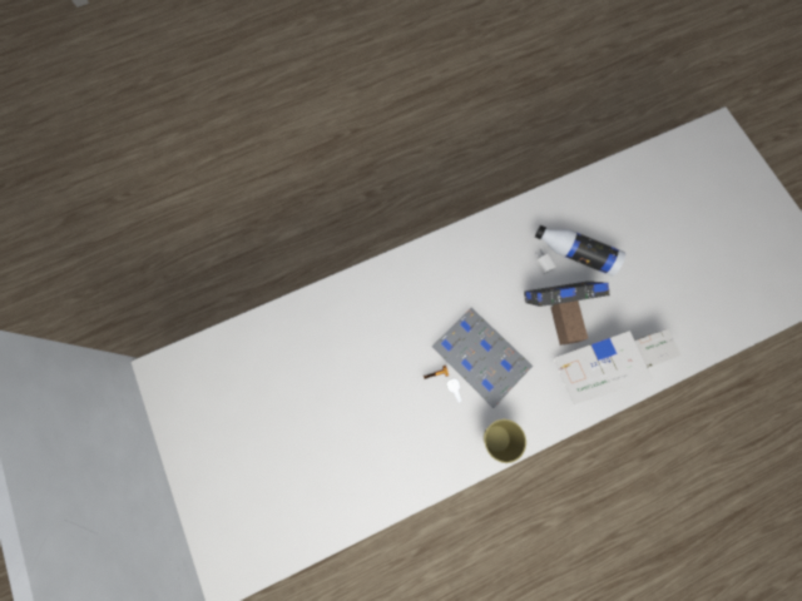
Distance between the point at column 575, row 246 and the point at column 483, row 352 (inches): 11.6
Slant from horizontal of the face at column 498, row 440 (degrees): 0
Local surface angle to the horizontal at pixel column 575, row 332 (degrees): 1
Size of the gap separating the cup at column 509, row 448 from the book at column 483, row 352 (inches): 1.2
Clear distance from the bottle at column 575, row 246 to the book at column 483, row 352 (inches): 8.1
